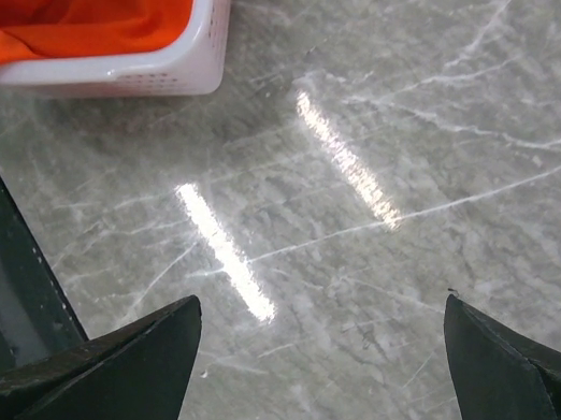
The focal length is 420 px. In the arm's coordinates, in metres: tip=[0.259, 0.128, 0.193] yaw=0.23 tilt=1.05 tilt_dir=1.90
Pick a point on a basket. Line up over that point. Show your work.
Basket: at (187, 67)
Spot straight below the gripper: (370, 317)
Gap right in the picture: about -0.117 m
Gap up in the picture: about 0.169 m
Picture right, in the arm's axes = (cos(yaw), sin(yaw)) = (cos(0.23), sin(0.23)) = (0.974, 0.228)
Picture up, in the arm's axes = (-sin(yaw), cos(yaw)) = (-0.228, 0.974)
Move = gap right * picture right + gap up * picture up = -0.117 * (0.974, 0.228) + 0.169 * (-0.228, 0.974) = (-0.152, 0.138) m
Goal = tip + move = (0.259, 0.128) + (-0.152, 0.138) = (0.107, 0.266) m
Length of the move = sqrt((-0.152)^2 + 0.138^2) = 0.205 m
Lined up before the move (within 0.02 m)? 0.205 >= 0.02, so no
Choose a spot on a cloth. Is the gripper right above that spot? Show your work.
Cloth: at (22, 29)
Spot straight below the gripper: (370, 317)
Gap right in the picture: about -0.247 m
Gap up in the picture: about 0.209 m
Picture right, in the arm's axes = (cos(yaw), sin(yaw)) = (cos(0.23), sin(0.23)) = (0.974, 0.228)
Picture up, in the arm's axes = (-sin(yaw), cos(yaw)) = (-0.228, 0.974)
Move = gap right * picture right + gap up * picture up = -0.247 * (0.974, 0.228) + 0.209 * (-0.228, 0.974) = (-0.288, 0.147) m
Goal = tip + move = (0.259, 0.128) + (-0.288, 0.147) = (-0.029, 0.275) m
Length of the move = sqrt((-0.288)^2 + 0.147^2) = 0.323 m
Lined up (within 0.02 m)? 0.323 >= 0.02, so no
